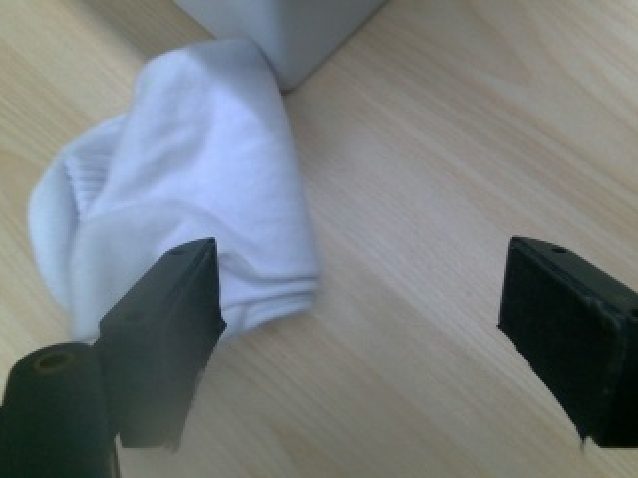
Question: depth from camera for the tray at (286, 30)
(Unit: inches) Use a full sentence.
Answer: Along the camera's viewing axis, the tray at (286, 30) is 5.5 inches out.

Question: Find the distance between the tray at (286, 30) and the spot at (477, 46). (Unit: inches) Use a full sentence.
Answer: The Euclidean distance from the tray at (286, 30) to the spot at (477, 46) measures 3.6 inches.

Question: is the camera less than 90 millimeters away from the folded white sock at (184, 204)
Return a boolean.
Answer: false

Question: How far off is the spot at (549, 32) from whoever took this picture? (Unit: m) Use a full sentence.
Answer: In this image, the depth of the spot at (549, 32) is roughly 0.183 meters.

